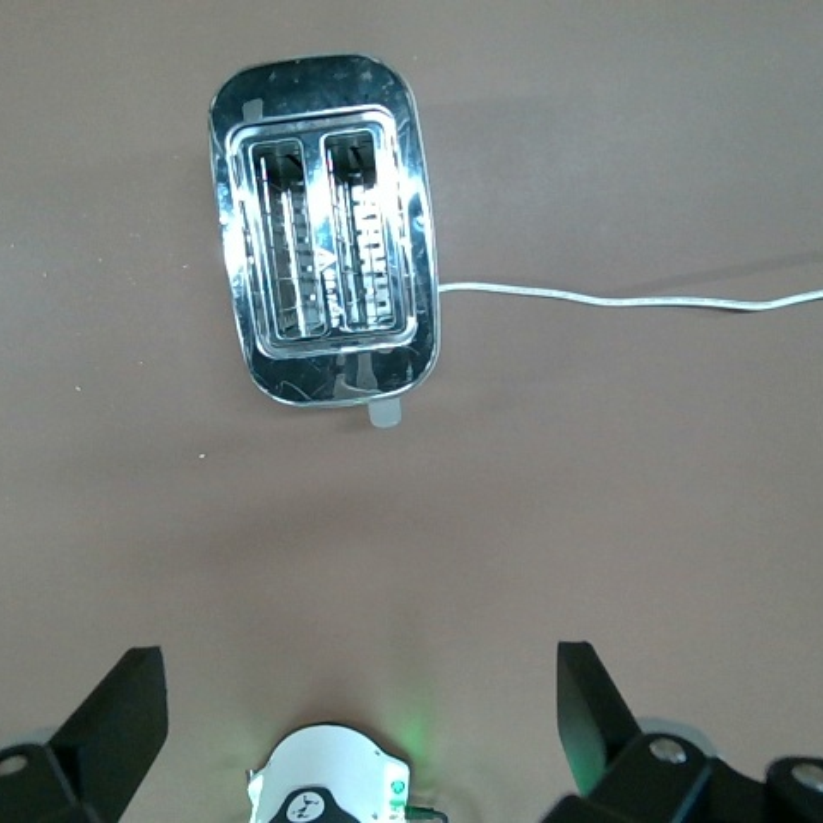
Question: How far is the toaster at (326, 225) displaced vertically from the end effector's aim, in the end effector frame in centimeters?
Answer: Up: 15.8 centimeters

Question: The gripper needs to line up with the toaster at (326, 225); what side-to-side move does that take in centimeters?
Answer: Left: 4.3 centimeters

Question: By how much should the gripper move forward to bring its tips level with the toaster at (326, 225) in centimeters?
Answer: 33.5 centimeters

